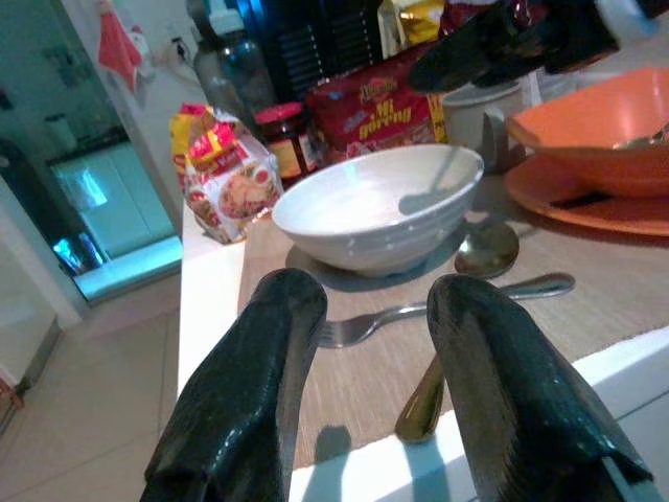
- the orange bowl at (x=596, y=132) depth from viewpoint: 39.1 cm
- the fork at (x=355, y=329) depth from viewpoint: 27.8 cm
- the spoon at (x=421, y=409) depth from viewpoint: 21.2 cm
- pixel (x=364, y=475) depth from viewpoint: 19.1 cm
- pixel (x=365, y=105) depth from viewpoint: 49.9 cm
